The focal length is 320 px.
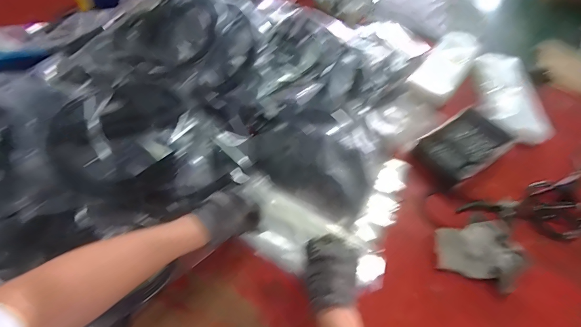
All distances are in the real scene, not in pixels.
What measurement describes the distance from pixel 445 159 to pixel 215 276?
0.51 m

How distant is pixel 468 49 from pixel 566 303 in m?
0.67

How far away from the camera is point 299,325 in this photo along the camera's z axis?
1.614ft

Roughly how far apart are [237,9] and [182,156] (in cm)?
38.1

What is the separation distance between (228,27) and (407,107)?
17.57 inches

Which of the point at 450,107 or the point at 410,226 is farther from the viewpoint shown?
the point at 450,107

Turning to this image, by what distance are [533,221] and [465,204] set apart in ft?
0.42

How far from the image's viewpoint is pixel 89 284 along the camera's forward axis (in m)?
0.35

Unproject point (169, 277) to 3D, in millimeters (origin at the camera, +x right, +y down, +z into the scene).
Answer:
(-196, 185, 523)

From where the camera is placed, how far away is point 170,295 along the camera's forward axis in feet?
1.69

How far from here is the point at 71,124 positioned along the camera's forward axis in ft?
1.79

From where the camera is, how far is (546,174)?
0.70 metres

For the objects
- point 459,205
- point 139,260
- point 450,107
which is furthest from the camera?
point 450,107

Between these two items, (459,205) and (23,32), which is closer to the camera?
(459,205)

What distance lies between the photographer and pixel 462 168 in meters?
0.67

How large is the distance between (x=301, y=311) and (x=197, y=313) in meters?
0.16

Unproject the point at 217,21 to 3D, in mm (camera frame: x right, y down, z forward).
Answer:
(-156, -306, 695)

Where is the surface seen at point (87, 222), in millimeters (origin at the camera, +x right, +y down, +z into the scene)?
(-320, 93, 509)

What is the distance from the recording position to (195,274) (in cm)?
53.3

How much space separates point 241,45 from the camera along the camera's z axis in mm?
742

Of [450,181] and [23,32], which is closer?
[450,181]

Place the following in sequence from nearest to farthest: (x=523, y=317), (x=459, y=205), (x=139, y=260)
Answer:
1. (x=139, y=260)
2. (x=523, y=317)
3. (x=459, y=205)

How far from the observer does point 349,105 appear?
27.53 inches
